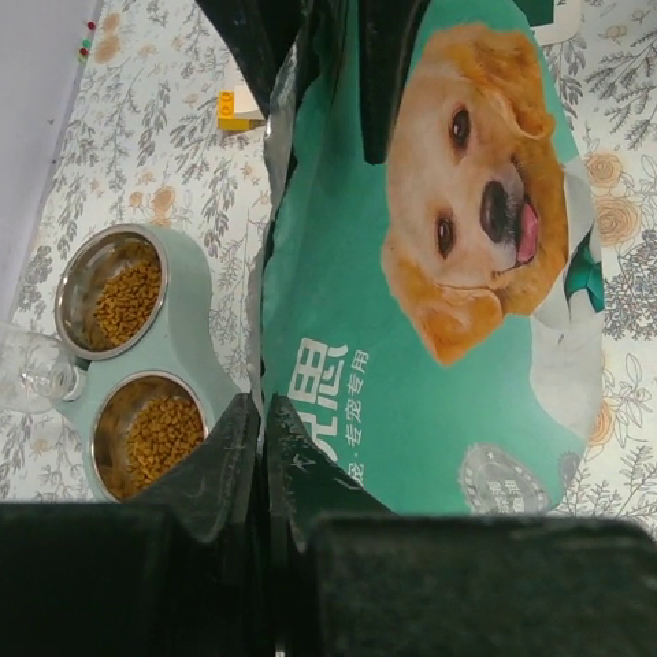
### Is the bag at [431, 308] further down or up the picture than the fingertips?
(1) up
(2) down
(1) up

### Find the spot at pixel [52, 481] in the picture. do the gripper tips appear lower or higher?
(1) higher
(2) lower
(1) higher

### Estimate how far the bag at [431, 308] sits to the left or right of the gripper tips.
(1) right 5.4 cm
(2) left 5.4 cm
(1) right 5.4 cm

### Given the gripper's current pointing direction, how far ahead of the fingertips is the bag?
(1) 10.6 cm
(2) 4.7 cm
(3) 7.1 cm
(2) 4.7 cm

